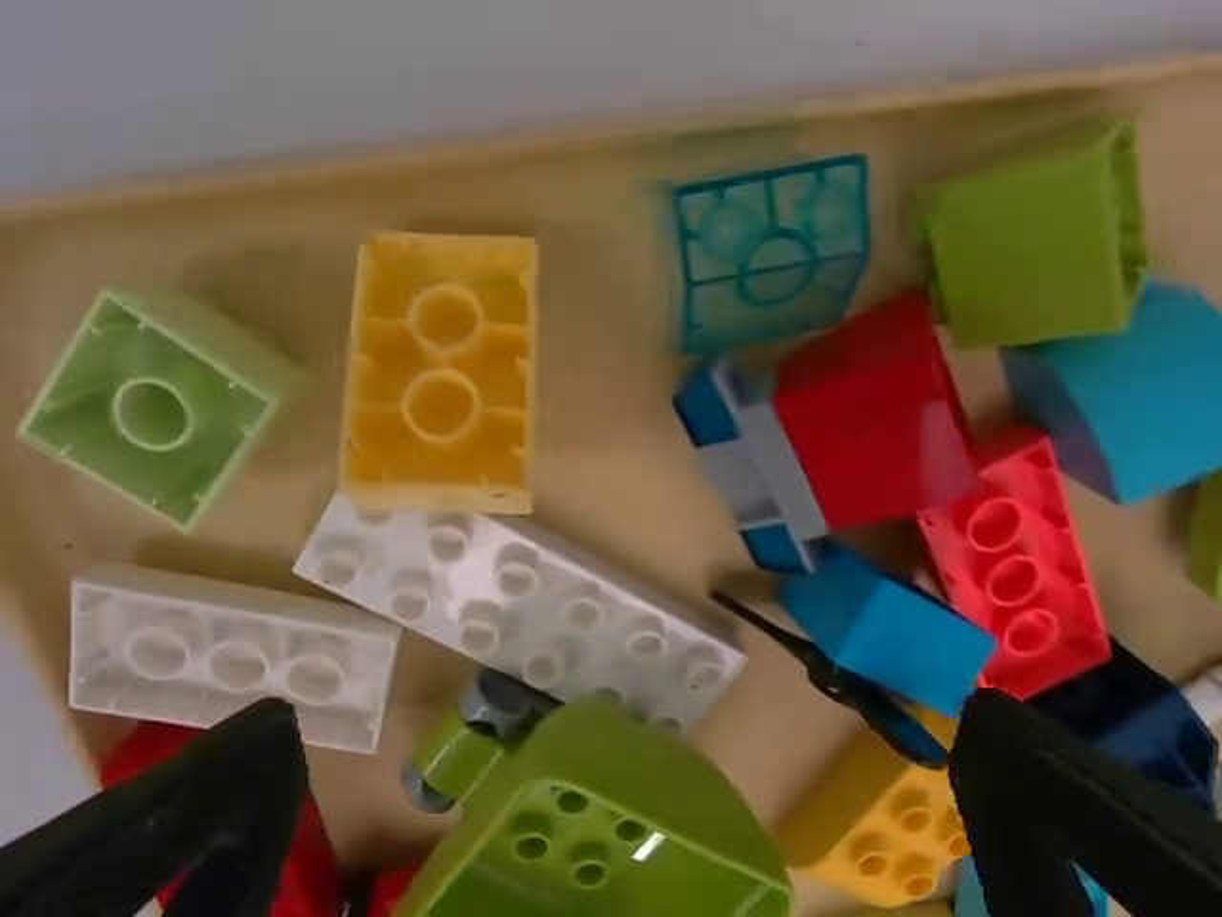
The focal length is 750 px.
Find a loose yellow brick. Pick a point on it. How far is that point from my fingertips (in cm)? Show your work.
Where the fingertips would meet: pixel (631, 736), depth ≈ 9.5 cm
Loose yellow brick: pixel (440, 432), depth ≈ 12.9 cm
Forward = object depth - fingertip depth = 12.9 - 9.5 = 3.4 cm
Right of the fingertips ≈ -3.3 cm
Down from the fingertips ≈ -4.0 cm
Total distance = √(forward² + right² + down²) = √(3.4² + (-3.3)² + (-4.0)²) = 6.2 cm
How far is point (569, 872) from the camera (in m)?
0.172
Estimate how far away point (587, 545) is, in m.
0.169
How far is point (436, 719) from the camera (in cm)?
18.2
